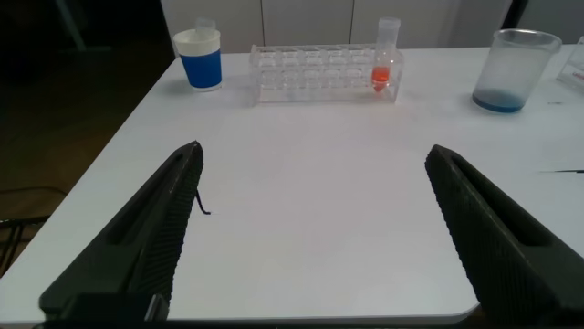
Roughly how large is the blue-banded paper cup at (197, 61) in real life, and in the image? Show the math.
Actual size ≈ 10.4 cm
Opposite edges: (196, 31), (199, 90)
Size in pixels = √((199 − 196)² + (90 − 31)²) = 59 px
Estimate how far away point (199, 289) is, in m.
0.257
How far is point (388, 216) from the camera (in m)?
0.310
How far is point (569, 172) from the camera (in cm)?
35.2
